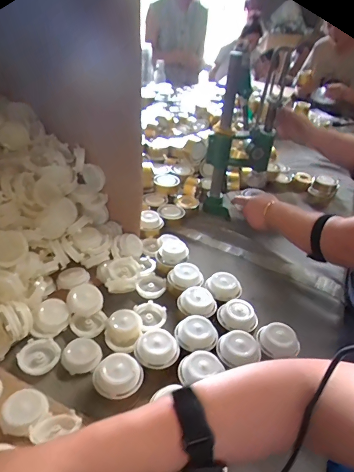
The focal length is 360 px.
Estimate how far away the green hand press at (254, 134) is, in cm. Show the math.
Endpoints: (246, 51), (208, 213)
Actual size ≈ 37.0 cm
Size in the image = √((246 − 208)² + (213 − 51)²) = 166 px
Depth = focal length × actual size ÷ size in the image = 360 × 37.0 ÷ 166 = 80.2 cm
